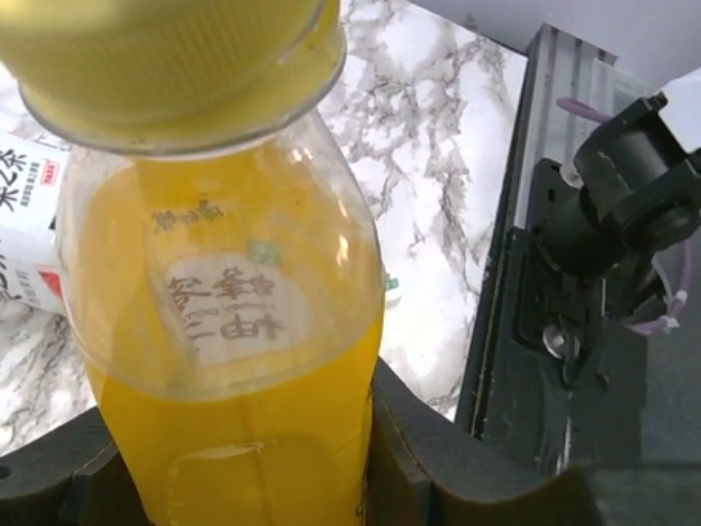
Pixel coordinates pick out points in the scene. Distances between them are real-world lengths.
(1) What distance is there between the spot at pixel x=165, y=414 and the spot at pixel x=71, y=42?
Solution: 4.9 cm
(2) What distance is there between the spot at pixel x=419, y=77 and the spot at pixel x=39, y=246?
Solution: 40.6 cm
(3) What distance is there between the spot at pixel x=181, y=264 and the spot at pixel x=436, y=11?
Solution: 70.8 cm
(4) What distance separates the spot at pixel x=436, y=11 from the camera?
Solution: 70.7 cm
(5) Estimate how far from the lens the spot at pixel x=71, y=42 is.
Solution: 4.7 cm
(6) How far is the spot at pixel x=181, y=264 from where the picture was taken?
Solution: 7.1 cm
